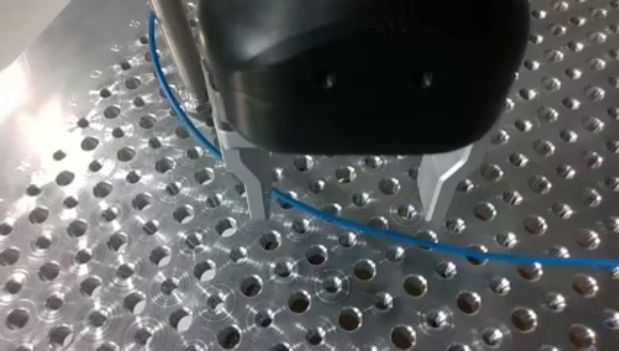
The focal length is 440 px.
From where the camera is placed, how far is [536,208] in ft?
0.611

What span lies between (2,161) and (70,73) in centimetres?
5.8

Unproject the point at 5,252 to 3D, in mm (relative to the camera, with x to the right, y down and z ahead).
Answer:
(-130, 26, 187)

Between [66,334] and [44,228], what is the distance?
49 mm

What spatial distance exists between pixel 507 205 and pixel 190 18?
7.70 inches

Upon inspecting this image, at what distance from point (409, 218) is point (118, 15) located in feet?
0.669

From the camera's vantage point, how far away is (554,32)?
9.33 inches

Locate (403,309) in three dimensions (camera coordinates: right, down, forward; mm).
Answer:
(34, 45, 168)

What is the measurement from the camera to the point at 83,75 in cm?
23.6

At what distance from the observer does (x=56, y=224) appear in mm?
192

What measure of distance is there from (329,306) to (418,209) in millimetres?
56

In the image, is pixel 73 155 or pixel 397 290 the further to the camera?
pixel 73 155

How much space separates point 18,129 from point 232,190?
0.117 m

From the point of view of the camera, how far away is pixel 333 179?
0.197 m

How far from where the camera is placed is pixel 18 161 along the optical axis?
0.688ft

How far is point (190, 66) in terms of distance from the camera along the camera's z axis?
0.198 meters

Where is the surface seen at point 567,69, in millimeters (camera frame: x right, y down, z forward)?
(127, -60, 223)

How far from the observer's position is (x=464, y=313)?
16.6 cm

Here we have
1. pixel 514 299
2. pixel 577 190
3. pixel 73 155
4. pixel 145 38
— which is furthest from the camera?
pixel 145 38

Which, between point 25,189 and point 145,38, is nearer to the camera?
point 25,189

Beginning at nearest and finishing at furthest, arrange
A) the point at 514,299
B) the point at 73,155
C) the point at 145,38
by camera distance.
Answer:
1. the point at 514,299
2. the point at 73,155
3. the point at 145,38

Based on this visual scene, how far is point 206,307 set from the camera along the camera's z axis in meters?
0.171

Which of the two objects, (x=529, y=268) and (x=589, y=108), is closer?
(x=529, y=268)
